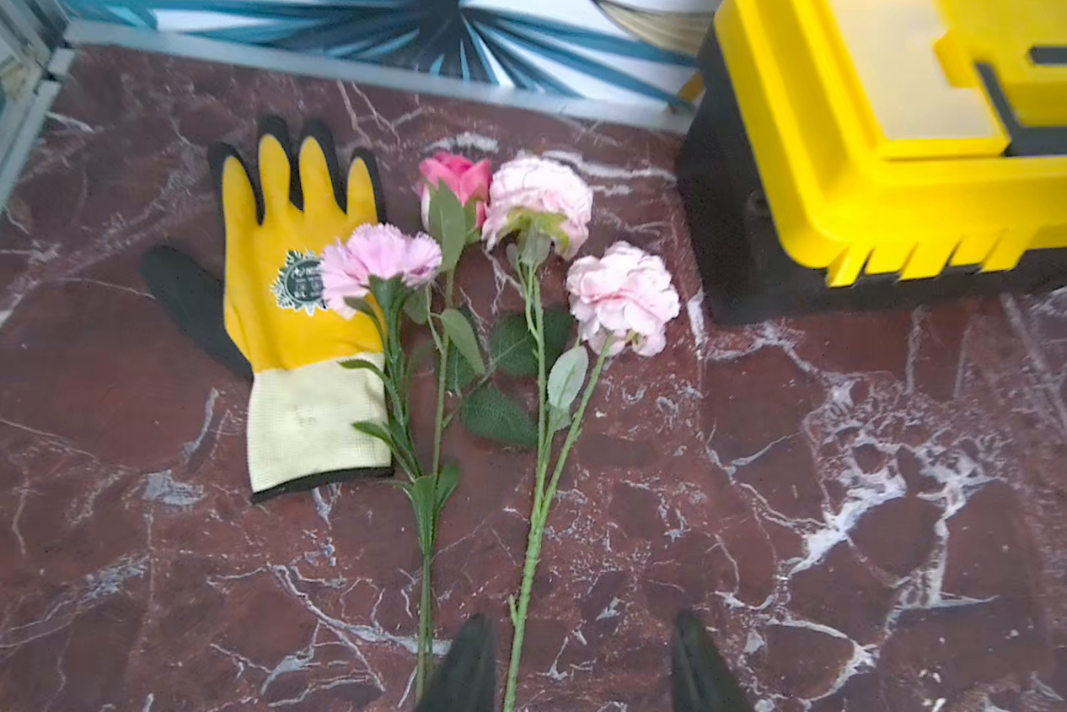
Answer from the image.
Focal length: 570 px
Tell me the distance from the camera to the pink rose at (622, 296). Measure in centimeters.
36.8 cm.

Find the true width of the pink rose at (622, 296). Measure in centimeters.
6.7 cm.

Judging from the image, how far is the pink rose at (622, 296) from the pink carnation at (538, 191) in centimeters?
8.3 cm.

